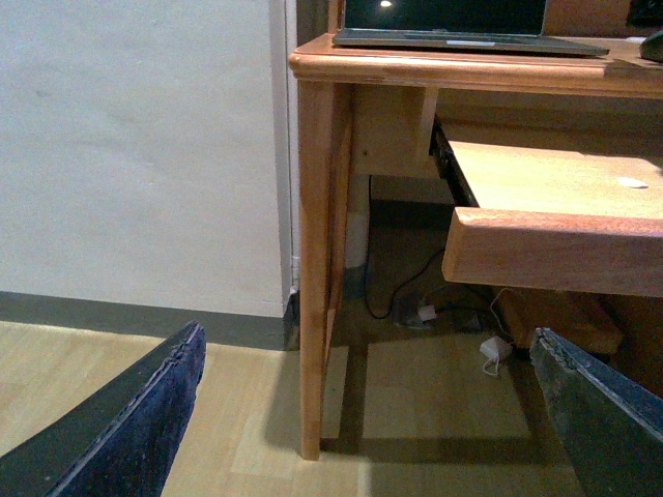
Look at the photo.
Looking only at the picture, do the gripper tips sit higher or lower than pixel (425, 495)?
Higher
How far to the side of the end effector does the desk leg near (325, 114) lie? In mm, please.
14 to the left
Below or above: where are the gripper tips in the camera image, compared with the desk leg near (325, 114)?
Below
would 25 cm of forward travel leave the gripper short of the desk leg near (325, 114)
Yes
